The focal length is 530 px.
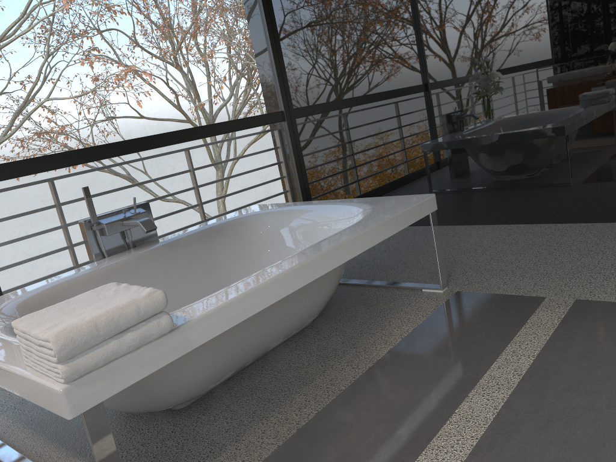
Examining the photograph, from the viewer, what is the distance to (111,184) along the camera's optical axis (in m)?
4.82

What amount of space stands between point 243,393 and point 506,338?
3.49 ft

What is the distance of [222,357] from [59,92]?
11.7 feet

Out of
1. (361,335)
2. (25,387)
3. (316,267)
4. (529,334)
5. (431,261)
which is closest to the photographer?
(25,387)

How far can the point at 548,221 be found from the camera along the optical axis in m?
3.52

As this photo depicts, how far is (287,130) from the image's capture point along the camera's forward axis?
465 centimetres

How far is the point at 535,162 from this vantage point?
347 centimetres

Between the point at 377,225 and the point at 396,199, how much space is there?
0.49 metres

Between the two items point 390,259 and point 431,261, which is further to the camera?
point 390,259

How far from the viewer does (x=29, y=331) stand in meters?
1.35

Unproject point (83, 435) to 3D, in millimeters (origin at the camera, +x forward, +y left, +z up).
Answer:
(2046, 862, -804)

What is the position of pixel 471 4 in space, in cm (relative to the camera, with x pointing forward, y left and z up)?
(344, -105, 143)

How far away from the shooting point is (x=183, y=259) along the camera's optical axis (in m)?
2.87

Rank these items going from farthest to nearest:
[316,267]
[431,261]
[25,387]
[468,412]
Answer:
[431,261] > [316,267] > [468,412] > [25,387]

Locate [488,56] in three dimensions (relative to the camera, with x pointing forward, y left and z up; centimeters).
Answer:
(347, -117, 110)

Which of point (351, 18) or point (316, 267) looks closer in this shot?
point (316, 267)

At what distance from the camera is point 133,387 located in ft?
5.97

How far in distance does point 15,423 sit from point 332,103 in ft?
10.3

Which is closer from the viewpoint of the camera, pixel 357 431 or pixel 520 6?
pixel 357 431

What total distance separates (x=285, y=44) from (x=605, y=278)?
3.10 m

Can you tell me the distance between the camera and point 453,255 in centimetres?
328

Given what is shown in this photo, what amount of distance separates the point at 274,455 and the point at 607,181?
2661 millimetres

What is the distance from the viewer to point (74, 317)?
136cm
